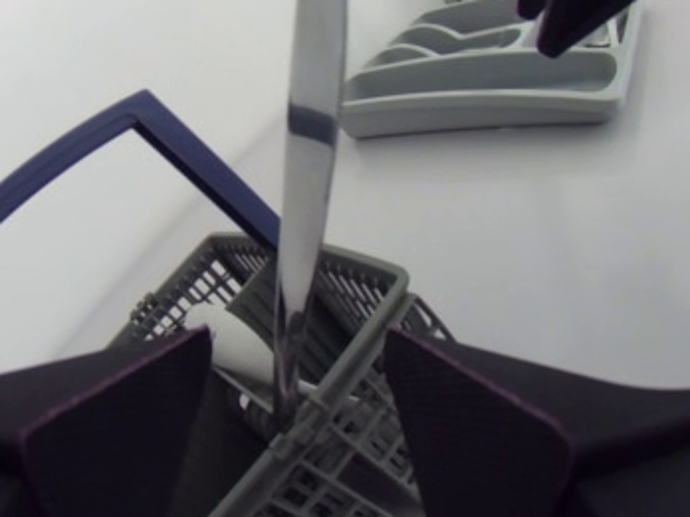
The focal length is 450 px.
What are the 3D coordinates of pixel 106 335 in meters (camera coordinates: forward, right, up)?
(0.526, -0.311, -0.106)

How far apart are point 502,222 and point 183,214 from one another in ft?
1.802

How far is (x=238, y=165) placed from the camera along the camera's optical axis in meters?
0.724

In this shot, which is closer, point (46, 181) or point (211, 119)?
point (46, 181)

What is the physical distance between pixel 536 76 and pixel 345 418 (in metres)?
0.385

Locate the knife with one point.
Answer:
(316, 92)

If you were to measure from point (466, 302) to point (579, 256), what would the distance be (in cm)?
7.7

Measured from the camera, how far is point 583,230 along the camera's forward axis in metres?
0.259

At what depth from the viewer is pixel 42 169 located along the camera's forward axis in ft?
0.416

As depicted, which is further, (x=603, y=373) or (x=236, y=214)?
(x=603, y=373)

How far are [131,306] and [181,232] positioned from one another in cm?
14.1

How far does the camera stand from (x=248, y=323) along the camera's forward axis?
0.648 ft

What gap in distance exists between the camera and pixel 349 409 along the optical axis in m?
0.143

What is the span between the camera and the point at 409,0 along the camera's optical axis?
0.996 meters

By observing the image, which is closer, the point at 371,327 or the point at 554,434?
the point at 554,434

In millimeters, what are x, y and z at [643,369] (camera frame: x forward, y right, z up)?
(180, 147, -55)

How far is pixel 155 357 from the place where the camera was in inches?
2.82

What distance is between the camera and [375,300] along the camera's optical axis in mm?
167
